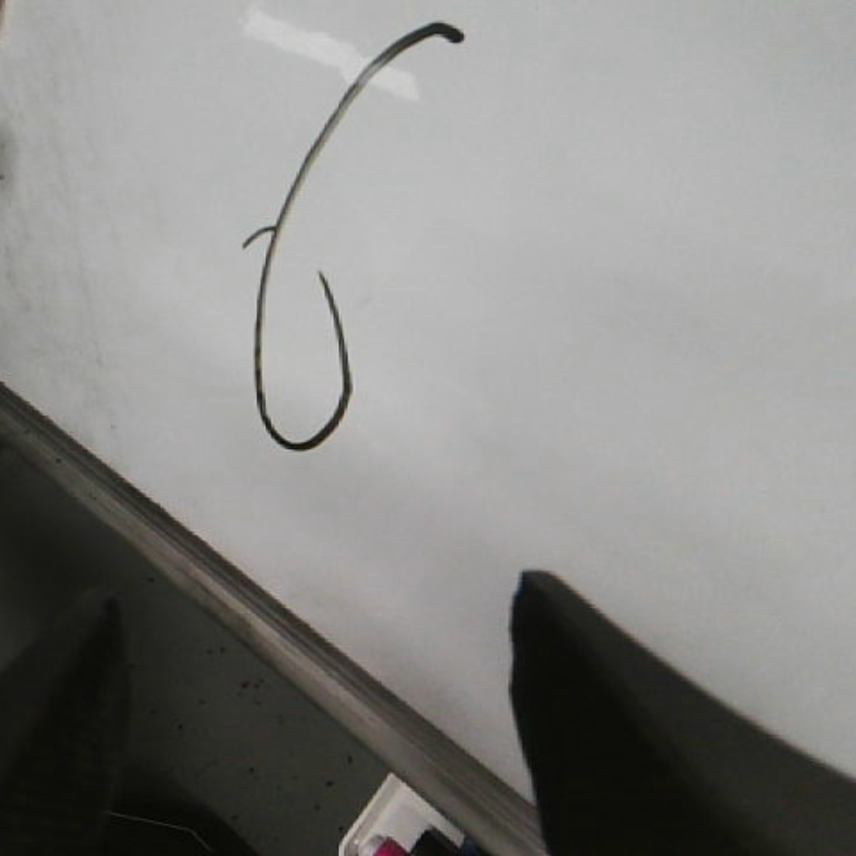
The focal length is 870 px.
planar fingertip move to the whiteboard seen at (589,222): right by 59 mm, then up by 43 mm
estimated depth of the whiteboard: 188 mm
